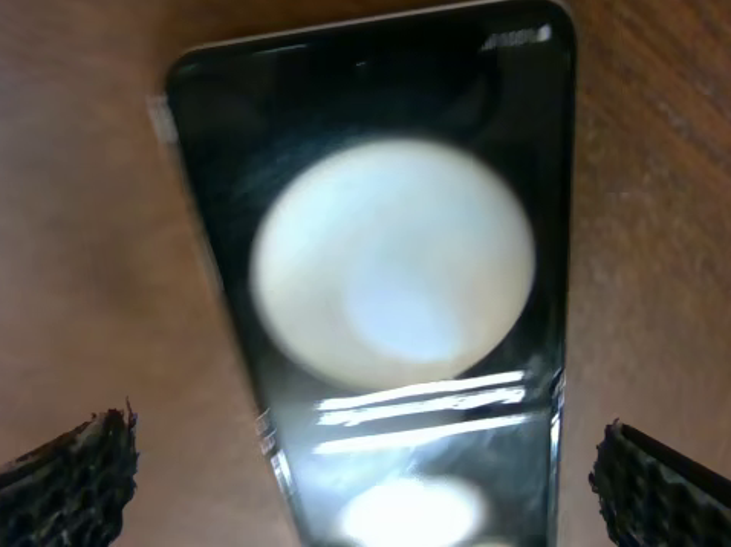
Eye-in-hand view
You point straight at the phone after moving 0 centimeters to the right and 2 centimeters up.
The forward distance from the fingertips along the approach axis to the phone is 2 centimeters.
